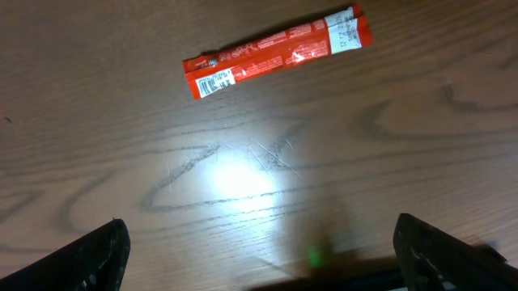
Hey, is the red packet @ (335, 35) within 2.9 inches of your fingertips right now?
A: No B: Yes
A

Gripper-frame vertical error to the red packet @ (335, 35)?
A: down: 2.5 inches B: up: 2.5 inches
B

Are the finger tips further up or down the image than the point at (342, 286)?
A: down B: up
B

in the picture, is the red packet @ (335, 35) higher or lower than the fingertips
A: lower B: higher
B

